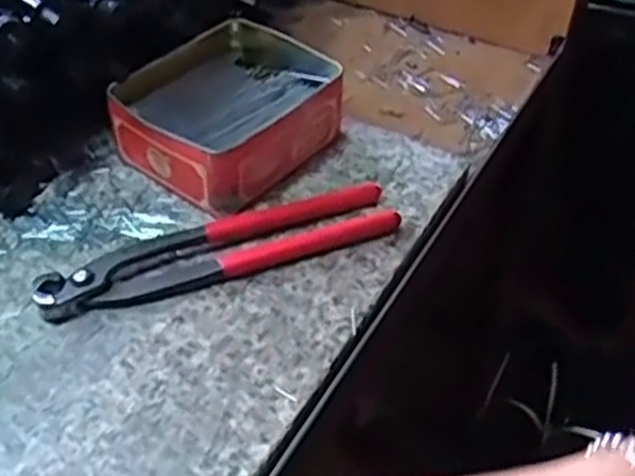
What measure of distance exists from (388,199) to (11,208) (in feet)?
0.71

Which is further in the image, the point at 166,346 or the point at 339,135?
the point at 339,135

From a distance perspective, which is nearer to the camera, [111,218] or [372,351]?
[111,218]

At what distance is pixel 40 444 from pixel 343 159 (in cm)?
24.5

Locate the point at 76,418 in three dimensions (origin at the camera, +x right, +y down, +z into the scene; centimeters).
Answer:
(-10.9, 8.2, 38.1)

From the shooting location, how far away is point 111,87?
1.582 feet

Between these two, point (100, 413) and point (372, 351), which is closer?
point (100, 413)

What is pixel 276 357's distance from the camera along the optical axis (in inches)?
16.01

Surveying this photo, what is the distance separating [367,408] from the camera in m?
1.04

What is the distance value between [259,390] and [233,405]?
0.046ft

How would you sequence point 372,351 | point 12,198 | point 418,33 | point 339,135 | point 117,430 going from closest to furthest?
point 117,430, point 12,198, point 339,135, point 418,33, point 372,351

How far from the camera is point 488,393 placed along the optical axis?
1.03 m

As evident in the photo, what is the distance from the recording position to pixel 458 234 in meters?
0.94

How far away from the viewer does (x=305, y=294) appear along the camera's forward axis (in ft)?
1.44

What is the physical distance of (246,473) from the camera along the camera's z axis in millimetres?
363

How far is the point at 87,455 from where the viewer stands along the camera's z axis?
1.207ft

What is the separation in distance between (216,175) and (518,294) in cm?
62.3

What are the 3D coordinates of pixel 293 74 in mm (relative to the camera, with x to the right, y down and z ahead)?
(-16, -105, 530)

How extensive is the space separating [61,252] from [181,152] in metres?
0.09

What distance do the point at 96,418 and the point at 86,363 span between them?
0.106 feet

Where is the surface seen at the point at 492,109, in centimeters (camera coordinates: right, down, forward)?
(12.7, -9.3, 59.6)

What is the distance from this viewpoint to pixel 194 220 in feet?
1.55

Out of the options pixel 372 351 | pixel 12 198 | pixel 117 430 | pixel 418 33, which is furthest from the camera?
pixel 372 351
